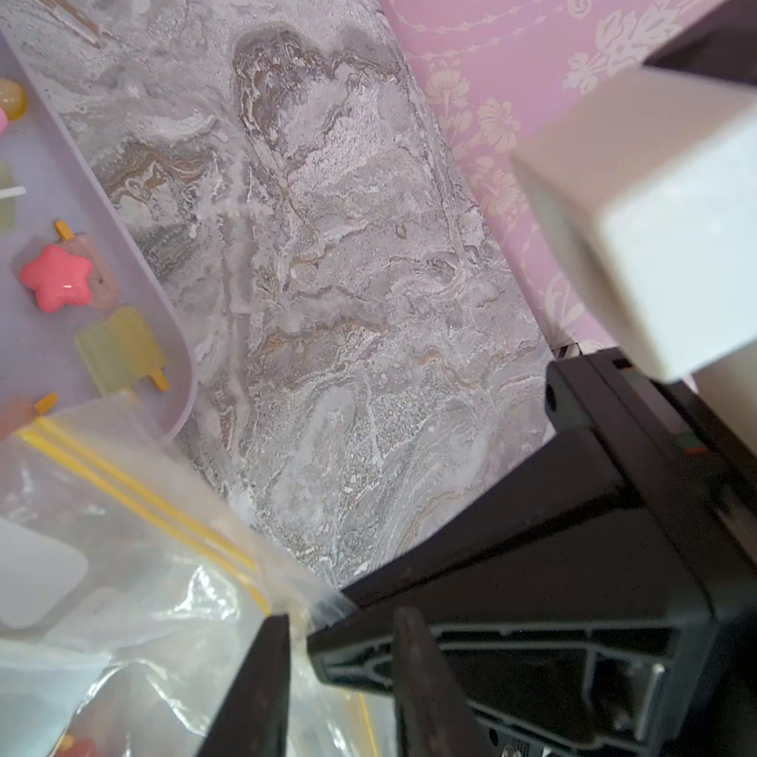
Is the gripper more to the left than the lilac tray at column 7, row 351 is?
No.
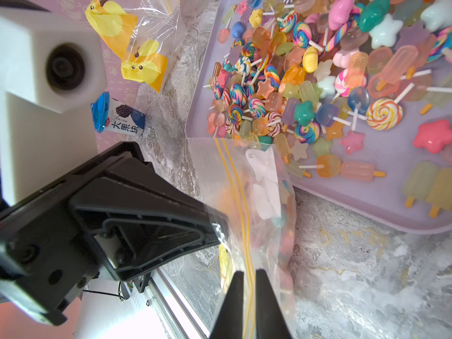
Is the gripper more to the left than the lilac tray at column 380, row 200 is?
Yes.
